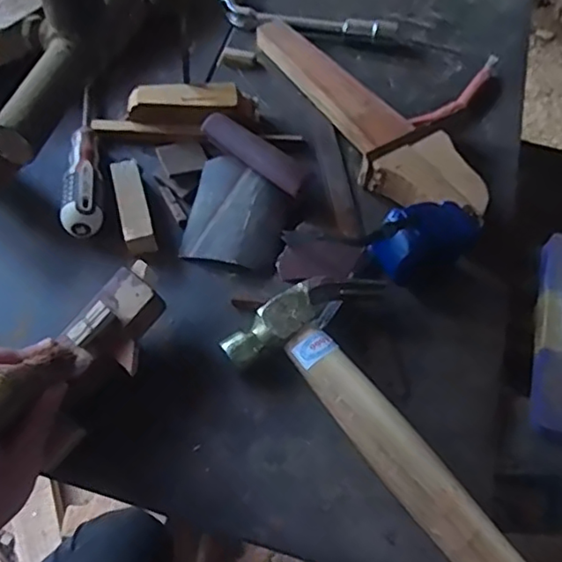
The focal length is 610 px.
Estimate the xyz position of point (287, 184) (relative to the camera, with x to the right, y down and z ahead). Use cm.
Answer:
(0.3, -7.7, 50.1)

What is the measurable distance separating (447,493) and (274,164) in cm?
27.6

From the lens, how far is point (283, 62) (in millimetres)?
618

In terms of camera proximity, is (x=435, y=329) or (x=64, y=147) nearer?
(x=435, y=329)

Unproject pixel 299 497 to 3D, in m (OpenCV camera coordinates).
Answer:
(0.011, 0.143, 0.400)

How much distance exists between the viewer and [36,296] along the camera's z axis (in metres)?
0.469

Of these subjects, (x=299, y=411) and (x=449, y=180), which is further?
(x=449, y=180)

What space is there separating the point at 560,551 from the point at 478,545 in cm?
41.4

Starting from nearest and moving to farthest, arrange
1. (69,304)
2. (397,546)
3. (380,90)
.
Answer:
(397,546) < (69,304) < (380,90)

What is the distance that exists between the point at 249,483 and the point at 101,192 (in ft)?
0.854

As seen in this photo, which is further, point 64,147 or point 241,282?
point 64,147

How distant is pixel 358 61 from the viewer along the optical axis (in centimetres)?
64.2

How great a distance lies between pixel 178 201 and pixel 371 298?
0.182 meters

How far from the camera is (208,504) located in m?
0.393

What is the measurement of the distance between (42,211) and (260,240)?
0.617ft

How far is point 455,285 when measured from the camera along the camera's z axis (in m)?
0.487

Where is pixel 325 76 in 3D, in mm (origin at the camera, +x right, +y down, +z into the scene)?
(38, -188, 580)

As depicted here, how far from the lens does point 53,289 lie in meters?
0.473

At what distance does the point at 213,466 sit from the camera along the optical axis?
15.98 inches

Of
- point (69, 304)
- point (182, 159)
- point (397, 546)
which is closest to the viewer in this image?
point (397, 546)

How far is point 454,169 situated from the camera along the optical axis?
51.3cm

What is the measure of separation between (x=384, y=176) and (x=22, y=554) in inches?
41.20

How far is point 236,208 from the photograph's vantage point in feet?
1.651
